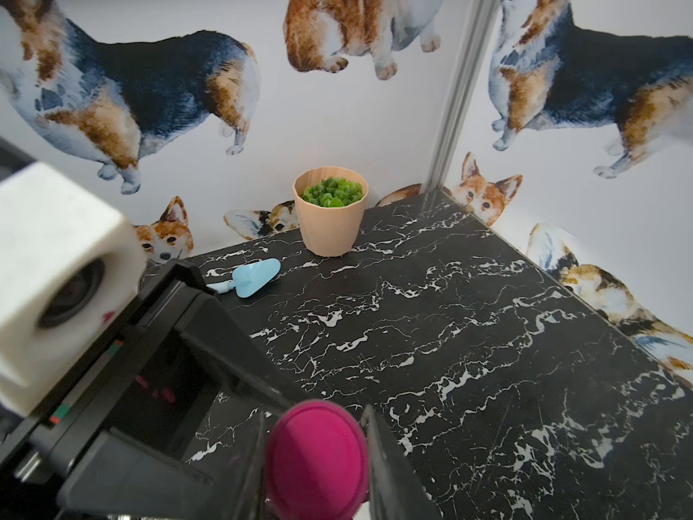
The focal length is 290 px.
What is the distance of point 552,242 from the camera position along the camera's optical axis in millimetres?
596

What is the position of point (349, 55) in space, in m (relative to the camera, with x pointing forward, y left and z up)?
(0.514, -0.002, 0.333)

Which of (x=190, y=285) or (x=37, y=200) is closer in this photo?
(x=37, y=200)

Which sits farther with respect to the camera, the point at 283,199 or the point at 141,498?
the point at 283,199

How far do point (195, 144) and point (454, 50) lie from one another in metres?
0.53

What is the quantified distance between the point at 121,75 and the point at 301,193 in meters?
0.31

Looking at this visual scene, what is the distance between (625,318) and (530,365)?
0.21 m

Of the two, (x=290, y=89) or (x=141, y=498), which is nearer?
(x=141, y=498)

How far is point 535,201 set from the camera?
60.5 centimetres

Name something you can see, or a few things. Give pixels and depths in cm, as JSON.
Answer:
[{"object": "lid", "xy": [316, 450], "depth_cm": 8.5}]

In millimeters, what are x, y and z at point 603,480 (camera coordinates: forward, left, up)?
(354, -287, -231)

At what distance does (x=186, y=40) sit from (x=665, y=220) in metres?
0.72

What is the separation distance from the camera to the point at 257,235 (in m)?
0.65

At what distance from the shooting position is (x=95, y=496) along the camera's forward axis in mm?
80

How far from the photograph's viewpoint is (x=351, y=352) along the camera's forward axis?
0.43 meters

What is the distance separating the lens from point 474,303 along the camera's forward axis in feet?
1.67

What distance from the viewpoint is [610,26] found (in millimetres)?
453

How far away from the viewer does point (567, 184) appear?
552 mm
